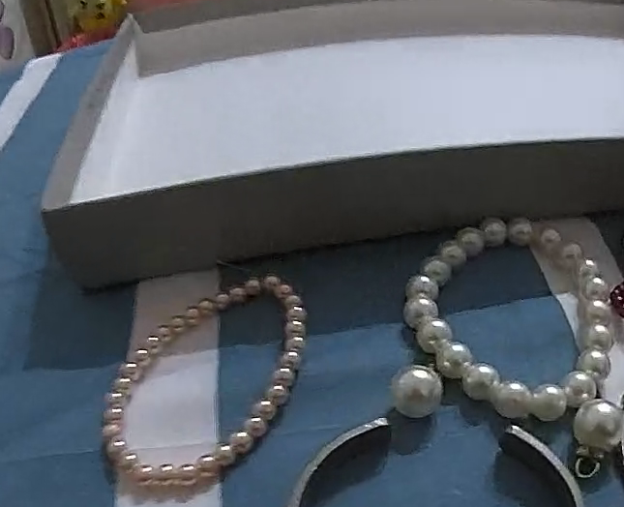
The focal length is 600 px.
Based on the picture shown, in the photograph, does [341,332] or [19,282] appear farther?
[19,282]

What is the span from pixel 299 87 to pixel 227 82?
0.04m

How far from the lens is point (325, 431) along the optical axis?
145 mm

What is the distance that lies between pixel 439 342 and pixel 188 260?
8.4cm

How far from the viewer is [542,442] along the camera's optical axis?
135mm

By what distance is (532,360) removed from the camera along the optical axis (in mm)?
154

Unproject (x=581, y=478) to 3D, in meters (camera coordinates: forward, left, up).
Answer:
(0.126, -0.065, -0.053)

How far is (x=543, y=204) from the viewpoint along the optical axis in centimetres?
19.1

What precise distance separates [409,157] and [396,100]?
10.8 cm

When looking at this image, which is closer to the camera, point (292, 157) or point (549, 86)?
point (292, 157)

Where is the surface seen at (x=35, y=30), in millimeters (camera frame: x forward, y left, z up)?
(1903, 1004, 840)

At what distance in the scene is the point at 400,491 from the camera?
130 mm

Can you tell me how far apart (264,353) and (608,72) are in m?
0.26

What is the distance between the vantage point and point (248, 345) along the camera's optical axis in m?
0.17

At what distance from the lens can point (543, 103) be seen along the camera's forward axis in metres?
0.27

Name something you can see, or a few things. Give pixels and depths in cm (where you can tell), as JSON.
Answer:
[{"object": "small pink pearl bracelet", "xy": [208, 395]}, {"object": "empty grey box", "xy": [276, 230], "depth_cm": 18.6}, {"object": "large white pearl bracelet", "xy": [508, 327]}]

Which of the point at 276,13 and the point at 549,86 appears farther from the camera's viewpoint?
the point at 276,13

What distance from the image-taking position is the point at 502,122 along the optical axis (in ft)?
0.82
